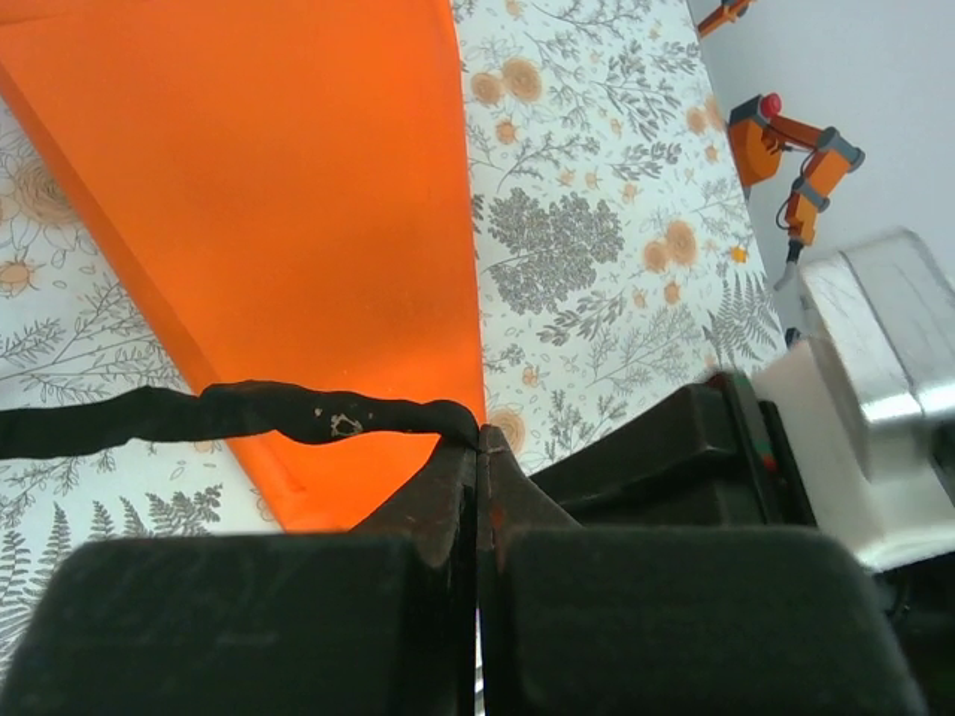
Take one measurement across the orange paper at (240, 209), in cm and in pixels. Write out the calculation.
Real span: about 23.7 cm
Edges: (78, 209), (469, 209)
Span in pixels = 469 - 78 = 391 px
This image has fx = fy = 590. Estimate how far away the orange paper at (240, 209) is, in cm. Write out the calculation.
Distance = focal length * real span / span in pixels = 590 * 23.7 / 391 = 35.8 cm
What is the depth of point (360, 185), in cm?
36.8
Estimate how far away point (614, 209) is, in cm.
54.1
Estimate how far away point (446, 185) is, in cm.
40.8
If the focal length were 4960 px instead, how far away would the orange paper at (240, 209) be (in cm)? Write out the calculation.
Distance = focal length * real span / span in pixels = 4960 * 23.7 / 391 = 300.6 cm
